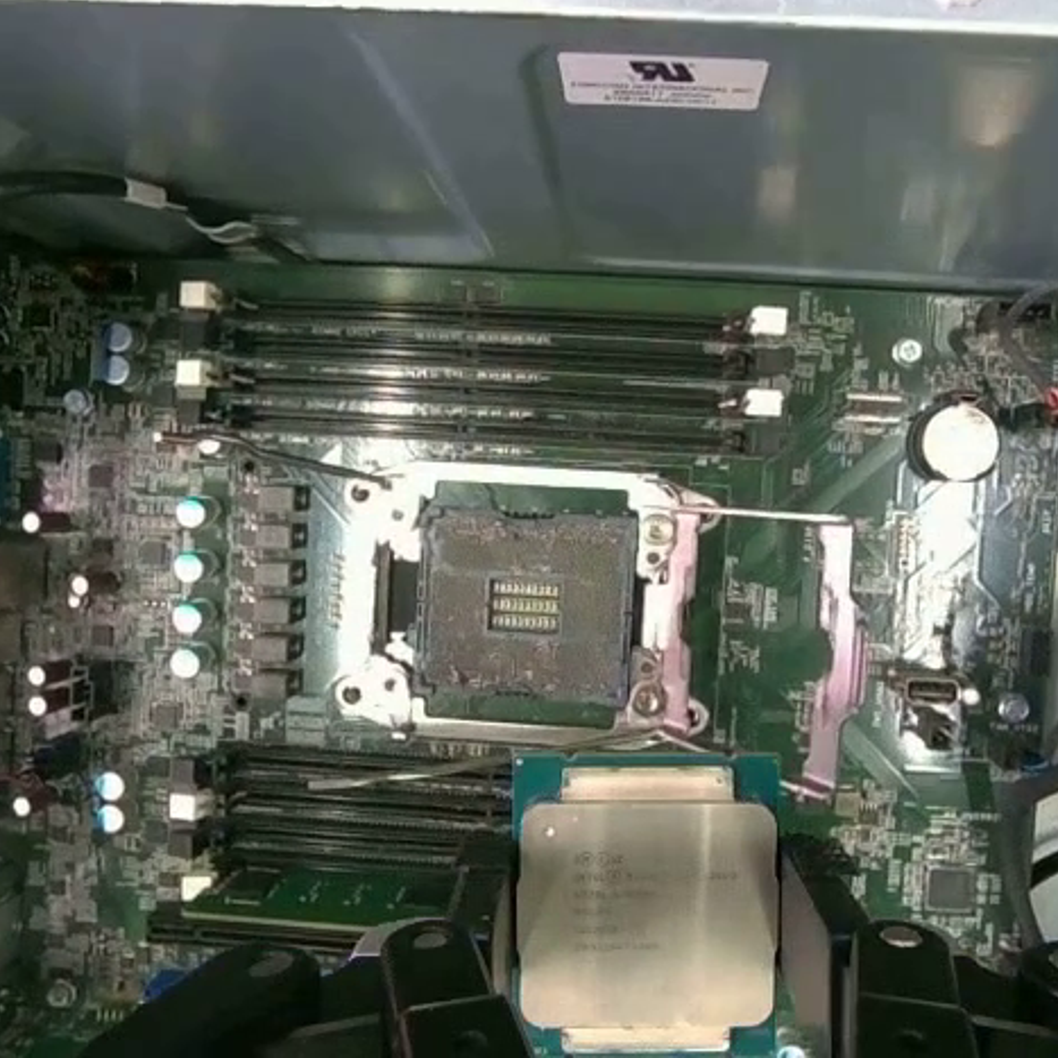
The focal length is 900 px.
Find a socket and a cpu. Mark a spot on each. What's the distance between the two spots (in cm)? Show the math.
Socket: pixel (522, 608), depth ~ 24.7 cm
Cpu: pixel (642, 905), depth ~ 14.4 cm
Offset in the image plane ~ 4.7 cm
Depth offset = 24.7 - 14.4 = 10.3 cm
Straight-line distance = sqrt(offset in the image plane**2 + depth offset**2) = sqrt(4.7**2 + 10.3**2) = 11.3 cm
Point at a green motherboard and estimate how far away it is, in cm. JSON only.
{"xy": [934, 877], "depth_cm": 24.8}
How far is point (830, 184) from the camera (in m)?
0.173
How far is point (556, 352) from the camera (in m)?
0.245
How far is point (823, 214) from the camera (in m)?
0.191
